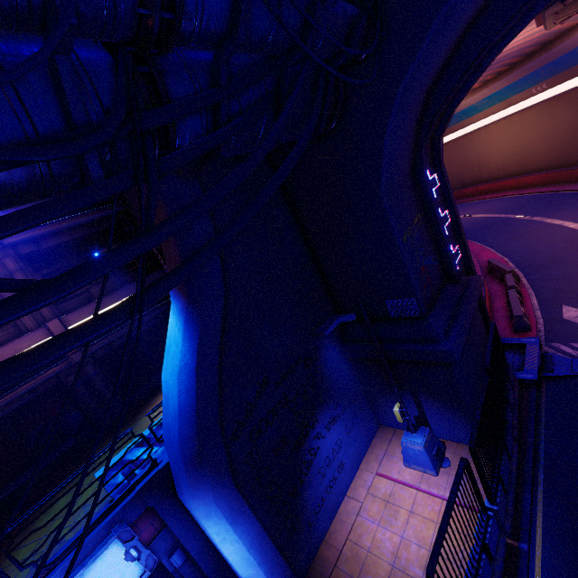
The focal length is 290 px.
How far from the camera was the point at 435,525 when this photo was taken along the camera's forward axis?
25.2ft

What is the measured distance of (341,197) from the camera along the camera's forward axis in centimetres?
818

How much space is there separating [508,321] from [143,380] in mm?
17183

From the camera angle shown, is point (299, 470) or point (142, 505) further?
point (299, 470)

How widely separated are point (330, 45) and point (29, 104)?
4.84 metres

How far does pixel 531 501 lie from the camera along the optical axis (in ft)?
24.0

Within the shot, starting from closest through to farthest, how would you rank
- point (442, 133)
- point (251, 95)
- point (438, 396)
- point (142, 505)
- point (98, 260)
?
1. point (98, 260)
2. point (251, 95)
3. point (142, 505)
4. point (438, 396)
5. point (442, 133)

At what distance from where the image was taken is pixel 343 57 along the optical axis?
5602 millimetres

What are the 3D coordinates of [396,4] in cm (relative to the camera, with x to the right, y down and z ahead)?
(206, -547, 557)

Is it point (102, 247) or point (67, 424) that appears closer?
point (67, 424)

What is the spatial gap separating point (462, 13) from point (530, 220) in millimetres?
23368

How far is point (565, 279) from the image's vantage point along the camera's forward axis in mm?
14734

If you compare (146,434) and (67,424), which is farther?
(67,424)

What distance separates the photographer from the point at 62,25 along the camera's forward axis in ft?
5.89

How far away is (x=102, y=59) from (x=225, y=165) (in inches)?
185

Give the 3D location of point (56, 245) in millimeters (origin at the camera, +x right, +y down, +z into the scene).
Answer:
(-9248, -1742, 11492)

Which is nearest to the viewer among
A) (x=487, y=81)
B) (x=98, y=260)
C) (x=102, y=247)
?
(x=98, y=260)

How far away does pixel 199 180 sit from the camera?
7234 mm

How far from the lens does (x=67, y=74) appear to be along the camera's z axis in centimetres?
268

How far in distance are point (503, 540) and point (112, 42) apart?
37.3 ft

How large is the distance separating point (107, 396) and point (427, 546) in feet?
39.2

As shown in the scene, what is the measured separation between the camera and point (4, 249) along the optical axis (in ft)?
33.4

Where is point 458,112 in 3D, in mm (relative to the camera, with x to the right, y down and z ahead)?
(19427, -20256, 33156)
